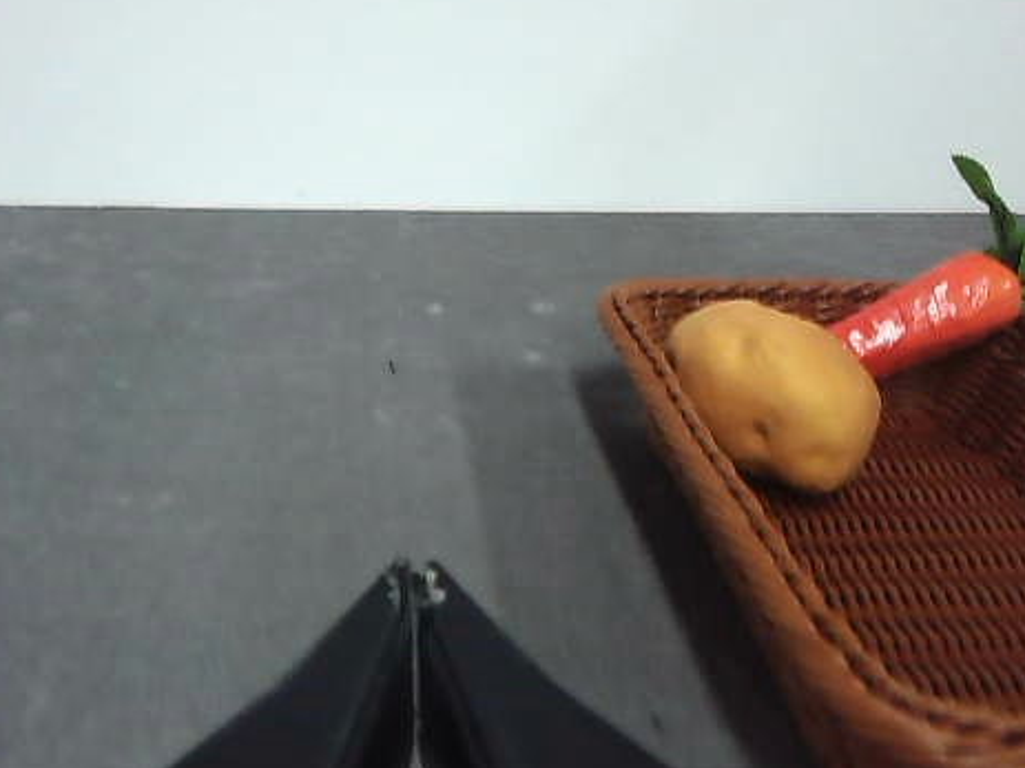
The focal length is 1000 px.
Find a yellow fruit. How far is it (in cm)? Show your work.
Pixel: (789, 403)
Edges: (671, 358), (873, 430)
Size in the image = √((873 - 671)² + (430 - 358)²) = 214 px
Real size ≈ 7.9 cm
Distance from the camera = focal length · real size / size in the image = 1000 · 7.9 / 214 = 36.9 cm
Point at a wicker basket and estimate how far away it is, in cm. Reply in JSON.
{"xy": [926, 600], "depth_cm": 34.5}
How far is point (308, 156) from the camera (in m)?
0.735
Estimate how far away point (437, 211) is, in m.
0.756
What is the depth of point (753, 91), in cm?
74.3
